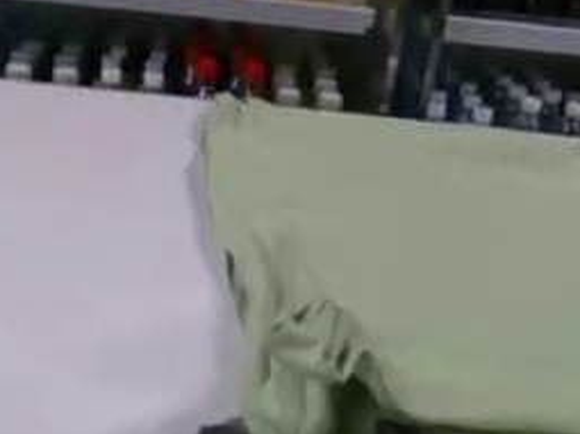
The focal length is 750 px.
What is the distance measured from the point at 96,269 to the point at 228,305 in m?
0.059

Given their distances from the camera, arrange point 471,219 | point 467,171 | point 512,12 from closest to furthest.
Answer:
point 471,219 → point 467,171 → point 512,12

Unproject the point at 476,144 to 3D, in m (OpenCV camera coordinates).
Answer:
(0.122, -0.047, 0.500)

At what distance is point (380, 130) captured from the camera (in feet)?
1.632

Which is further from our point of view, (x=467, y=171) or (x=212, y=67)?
(x=212, y=67)

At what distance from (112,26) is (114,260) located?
115.2cm

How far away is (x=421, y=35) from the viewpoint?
113.8 centimetres

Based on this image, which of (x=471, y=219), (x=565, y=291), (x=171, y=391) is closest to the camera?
(x=171, y=391)

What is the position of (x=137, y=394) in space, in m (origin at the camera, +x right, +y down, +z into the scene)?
(-0.052, 0.061, 0.252)

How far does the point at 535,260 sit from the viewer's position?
0.370 metres

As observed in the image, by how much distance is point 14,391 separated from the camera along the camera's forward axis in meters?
0.245

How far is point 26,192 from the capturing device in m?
0.365

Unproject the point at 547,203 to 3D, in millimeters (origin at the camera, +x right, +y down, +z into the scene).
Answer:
(147, -7, 434)

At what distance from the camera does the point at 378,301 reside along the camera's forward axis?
305 millimetres

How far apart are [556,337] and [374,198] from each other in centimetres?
13.3

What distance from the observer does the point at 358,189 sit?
410 millimetres

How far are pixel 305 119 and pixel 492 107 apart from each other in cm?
96.5

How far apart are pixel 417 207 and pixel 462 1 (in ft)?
2.989

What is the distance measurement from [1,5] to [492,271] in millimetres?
1236

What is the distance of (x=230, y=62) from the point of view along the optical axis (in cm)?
127.4

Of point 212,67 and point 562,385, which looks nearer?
point 562,385

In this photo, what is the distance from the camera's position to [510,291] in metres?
0.332

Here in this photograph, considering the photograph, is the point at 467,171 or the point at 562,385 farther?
the point at 467,171
